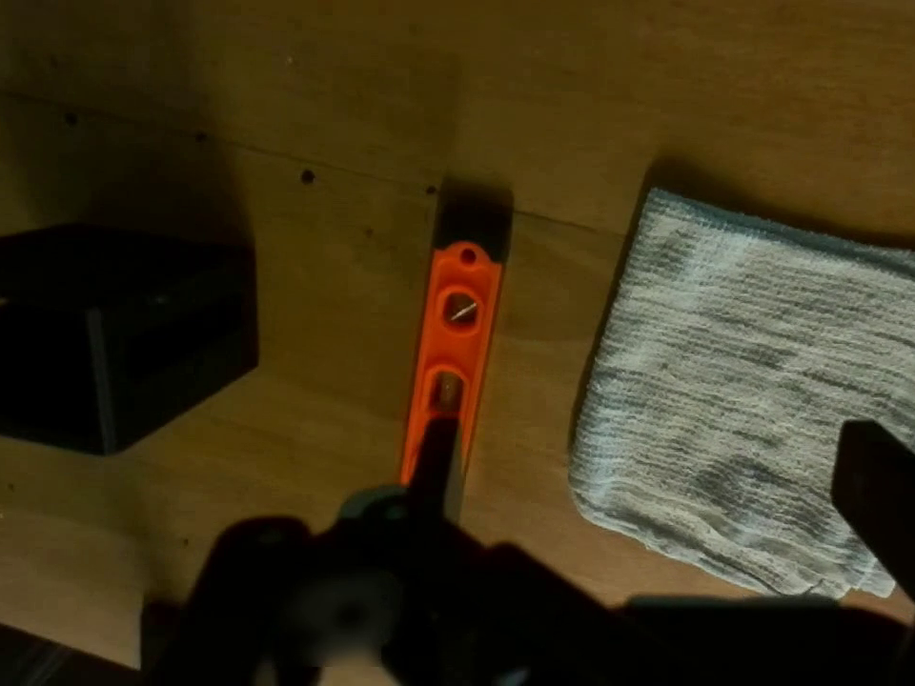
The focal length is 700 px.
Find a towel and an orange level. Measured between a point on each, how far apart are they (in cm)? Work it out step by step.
Towel: pixel (788, 330), depth ≈ 38.6 cm
Orange level: pixel (475, 220), depth ≈ 39.4 cm
Gap across the image ≈ 18.4 cm
Depth gap = 39.4 − 38.6 = 0.8 cm
Total distance = √(gap across the image² + depth gap²) = √(18.4² + 0.8²) = 18.4 cm
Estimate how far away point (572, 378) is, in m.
0.429
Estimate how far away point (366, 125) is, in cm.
39.9
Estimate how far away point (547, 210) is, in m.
0.395
